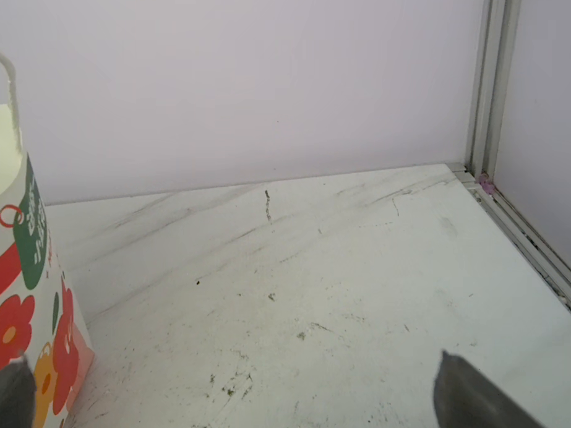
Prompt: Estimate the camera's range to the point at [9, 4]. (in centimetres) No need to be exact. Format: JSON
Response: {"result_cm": 50}

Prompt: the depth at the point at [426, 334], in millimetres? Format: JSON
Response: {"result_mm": 447}

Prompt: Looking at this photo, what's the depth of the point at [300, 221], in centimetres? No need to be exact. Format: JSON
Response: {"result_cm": 58}

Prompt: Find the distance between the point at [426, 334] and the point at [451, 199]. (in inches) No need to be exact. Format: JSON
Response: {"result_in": 9}

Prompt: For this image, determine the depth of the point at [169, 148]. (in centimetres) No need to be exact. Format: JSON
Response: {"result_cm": 64}

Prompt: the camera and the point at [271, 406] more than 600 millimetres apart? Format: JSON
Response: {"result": false}

